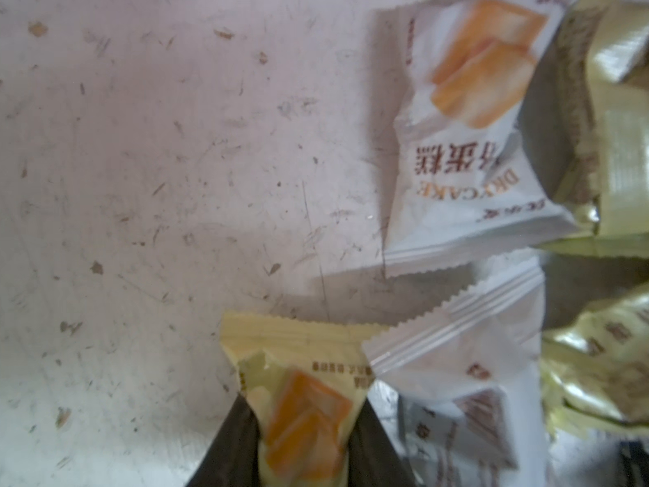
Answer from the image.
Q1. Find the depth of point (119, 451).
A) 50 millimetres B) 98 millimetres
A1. B) 98 millimetres

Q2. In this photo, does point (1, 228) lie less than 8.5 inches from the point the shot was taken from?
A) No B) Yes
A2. B) Yes

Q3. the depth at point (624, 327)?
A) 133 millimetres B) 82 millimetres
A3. B) 82 millimetres

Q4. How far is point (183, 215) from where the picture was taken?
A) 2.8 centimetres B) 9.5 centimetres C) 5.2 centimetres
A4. B) 9.5 centimetres

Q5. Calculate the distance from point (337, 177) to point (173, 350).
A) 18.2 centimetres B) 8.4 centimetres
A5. B) 8.4 centimetres

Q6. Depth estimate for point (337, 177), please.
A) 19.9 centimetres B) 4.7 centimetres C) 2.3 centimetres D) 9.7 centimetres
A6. D) 9.7 centimetres

